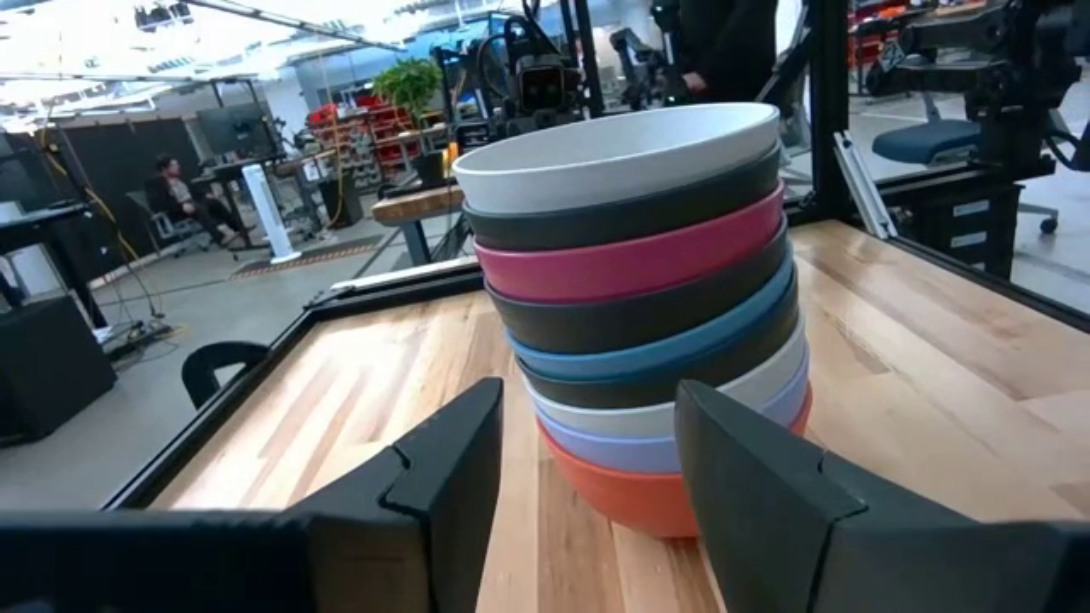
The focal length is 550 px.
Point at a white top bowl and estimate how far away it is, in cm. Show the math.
Position in the image: (535, 172)
Edges: (460, 186), (777, 129)
Size in the image = sqrt((777 - 460)**2 + (186 - 129)**2) = 322 px
Real size ~ 12.8 cm
Distance = focal length * real size / size in the image = 550 * 12.8 / 322 = 21.9 cm
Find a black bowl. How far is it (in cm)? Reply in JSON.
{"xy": [610, 222], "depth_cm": 20.3}
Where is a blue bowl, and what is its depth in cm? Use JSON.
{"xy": [573, 366], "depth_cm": 24.2}
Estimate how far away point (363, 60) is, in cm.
509.2
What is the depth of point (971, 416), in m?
0.344
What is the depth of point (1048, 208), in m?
2.731
